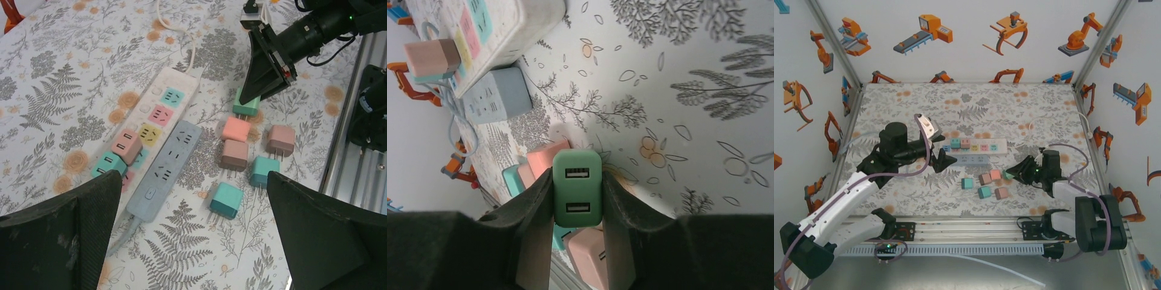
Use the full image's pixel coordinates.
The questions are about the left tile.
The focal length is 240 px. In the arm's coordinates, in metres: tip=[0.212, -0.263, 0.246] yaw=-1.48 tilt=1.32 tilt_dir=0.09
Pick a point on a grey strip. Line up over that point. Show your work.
Grey strip: pixel (169, 153)
Where the gripper would land: (191, 224)
Error right in the picture ≈ -0.037 m
Error up in the picture ≈ 0.105 m
Picture right, in the arm's axes = (cos(yaw), sin(yaw)) = (cos(-1.48), sin(-1.48)) = (0.091, -0.996)
Picture up, in the arm's axes = (-sin(yaw), cos(yaw)) = (0.996, 0.091)
Move = error right * picture right + error up * picture up = -0.037 * (0.091, -0.996) + 0.105 * (0.996, 0.091) = (0.101, 0.046) m
New position = tip + move = (0.212, -0.263) + (0.101, 0.046) = (0.313, -0.217) m
Distance to move = sqrt(0.101^2 + 0.046^2) = 0.111 m
Already lined up (within 0.02 m)? 0.111 >= 0.02, so no
